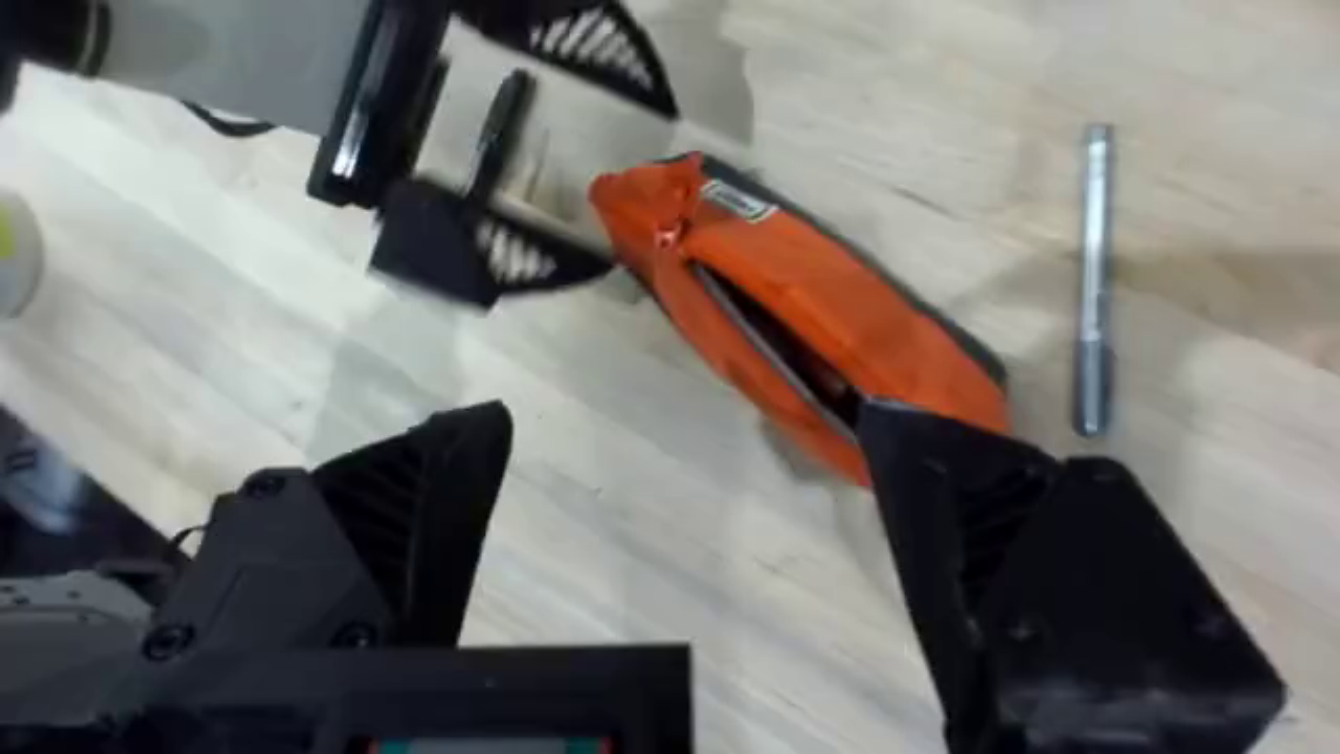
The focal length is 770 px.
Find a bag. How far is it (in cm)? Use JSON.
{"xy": [807, 315], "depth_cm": 30.6}
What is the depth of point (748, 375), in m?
0.34
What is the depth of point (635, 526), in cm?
45.3
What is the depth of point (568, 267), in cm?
33.4
